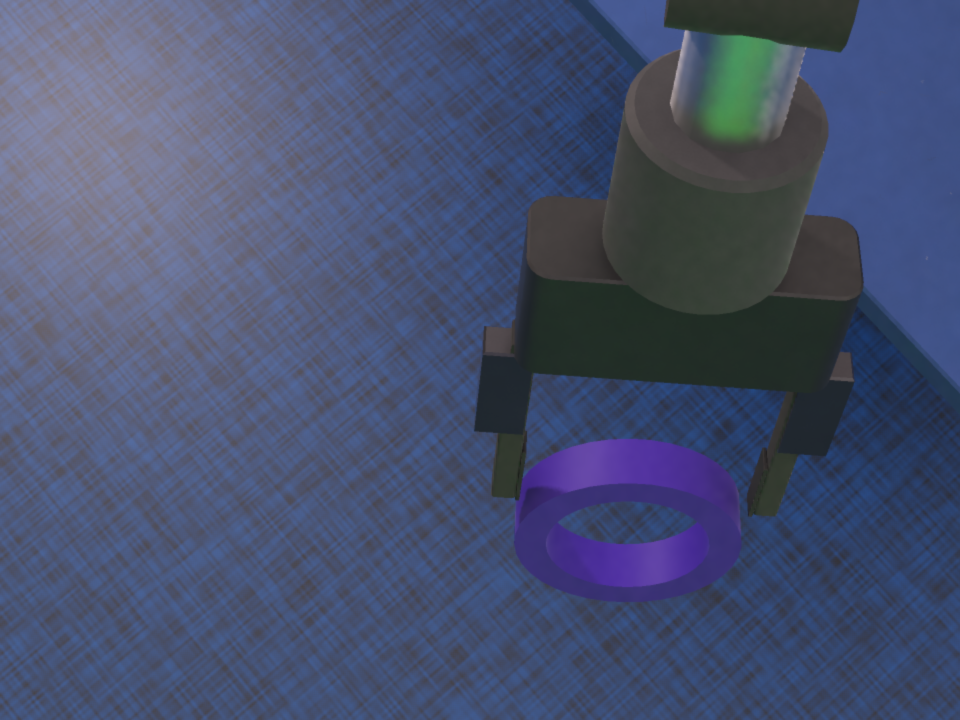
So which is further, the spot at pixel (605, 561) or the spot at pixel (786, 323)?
the spot at pixel (605, 561)

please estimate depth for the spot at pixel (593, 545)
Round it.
90 centimetres

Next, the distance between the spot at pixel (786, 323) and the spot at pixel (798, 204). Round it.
7 centimetres

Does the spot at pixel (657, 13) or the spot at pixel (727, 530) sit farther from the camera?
the spot at pixel (657, 13)

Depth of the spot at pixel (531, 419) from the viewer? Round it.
171 centimetres

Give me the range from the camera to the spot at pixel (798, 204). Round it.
65 centimetres

